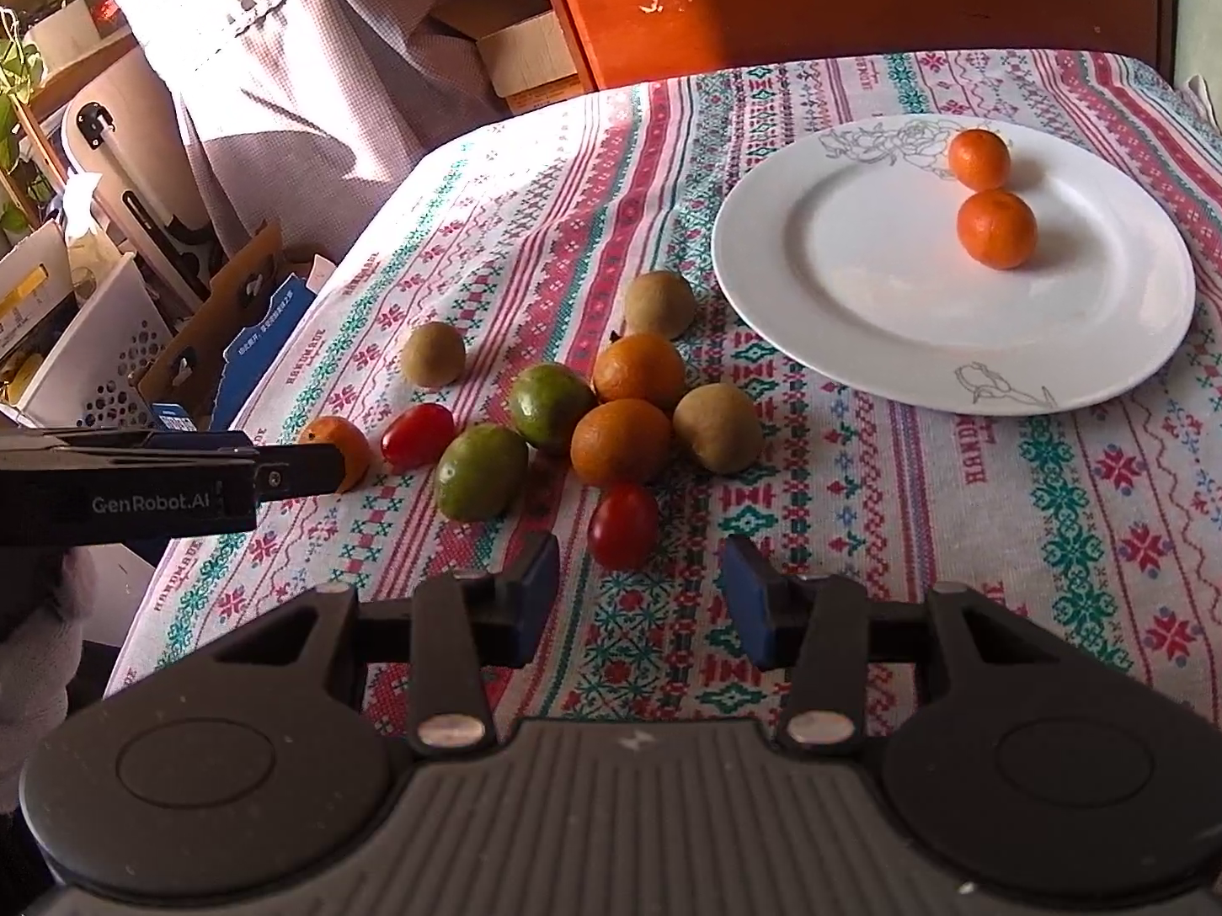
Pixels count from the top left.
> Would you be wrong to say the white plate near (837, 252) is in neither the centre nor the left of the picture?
no
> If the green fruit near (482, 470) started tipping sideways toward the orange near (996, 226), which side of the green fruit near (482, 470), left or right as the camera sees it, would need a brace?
right
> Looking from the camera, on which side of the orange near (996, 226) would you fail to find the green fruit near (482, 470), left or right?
right
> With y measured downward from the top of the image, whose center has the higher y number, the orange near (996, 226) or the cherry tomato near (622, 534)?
the cherry tomato
